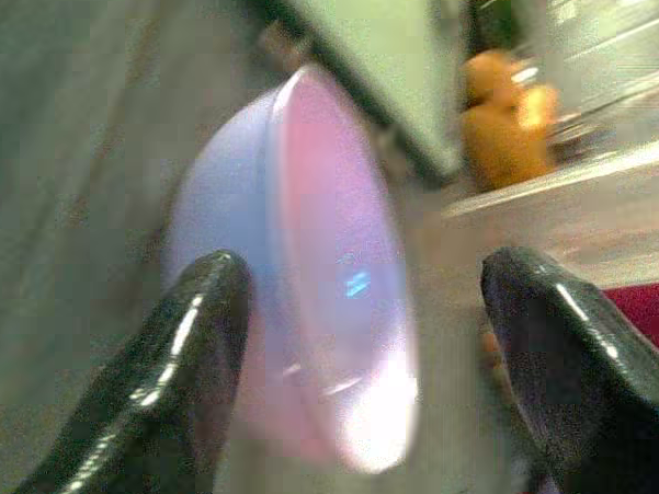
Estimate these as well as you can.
Find the depth of point (238, 214). (Unit: cm)

11.0 centimetres.

What is the depth value of point (535, 395), in cm?

7.9 centimetres.

Is point (52, 366) further back in the scene than point (79, 26)?

No.

